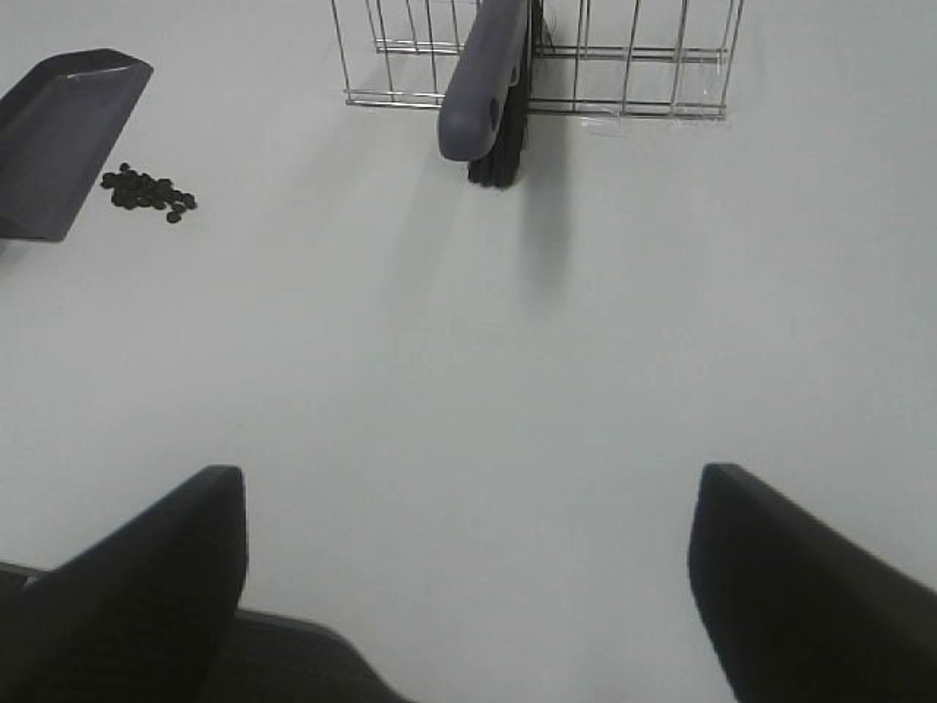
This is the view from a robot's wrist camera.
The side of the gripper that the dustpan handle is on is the right.
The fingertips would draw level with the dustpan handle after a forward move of 0.294 metres.
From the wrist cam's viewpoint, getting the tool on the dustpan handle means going up.
